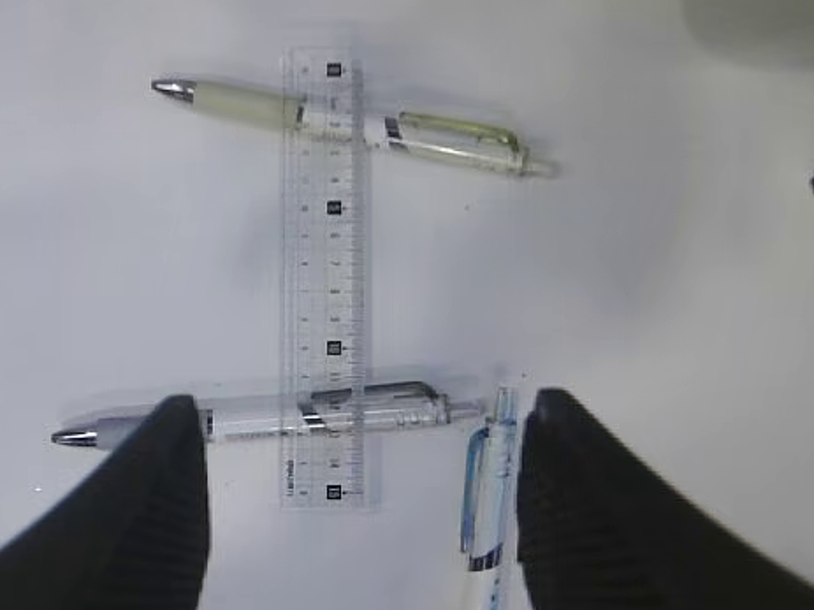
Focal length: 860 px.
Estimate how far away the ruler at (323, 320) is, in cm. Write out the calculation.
True span ≈ 16.8 cm
Edges: (322, 507), (325, 48)
Span in the image = √((325 − 322)² + (507 − 48)²) = 459 px
Distance from the camera = focal length × true span / span in the image = 860 × 16.8 / 459 = 31.5 cm
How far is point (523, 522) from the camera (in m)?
0.12
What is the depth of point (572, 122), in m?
0.33
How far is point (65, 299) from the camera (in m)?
0.32
